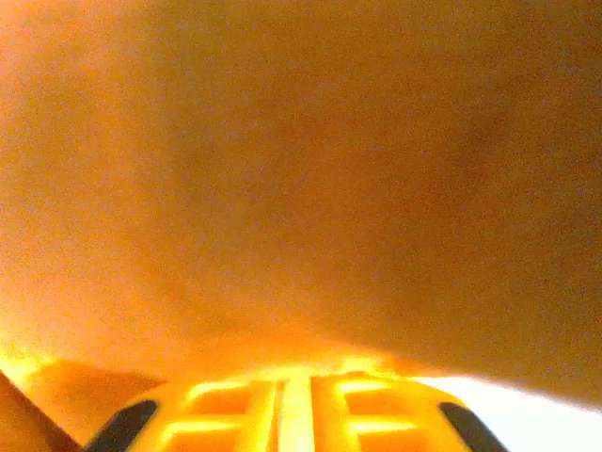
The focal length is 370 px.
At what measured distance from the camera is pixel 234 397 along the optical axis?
0.073m

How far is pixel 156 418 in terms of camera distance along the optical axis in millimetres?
60

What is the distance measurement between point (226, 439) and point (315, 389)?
0.061 ft

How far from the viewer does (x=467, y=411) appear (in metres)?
0.062

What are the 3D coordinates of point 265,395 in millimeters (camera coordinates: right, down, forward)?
(-5, 30, 67)

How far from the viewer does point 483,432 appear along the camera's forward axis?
0.057 metres

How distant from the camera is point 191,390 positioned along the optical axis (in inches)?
2.71

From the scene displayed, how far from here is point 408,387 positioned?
0.230 feet

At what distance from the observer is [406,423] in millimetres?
59

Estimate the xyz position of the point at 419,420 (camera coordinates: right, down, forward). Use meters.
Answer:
(0.020, 0.031, 0.060)

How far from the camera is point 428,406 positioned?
0.209 ft

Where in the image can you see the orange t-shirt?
[301, 188]

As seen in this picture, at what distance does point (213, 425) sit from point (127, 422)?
14mm
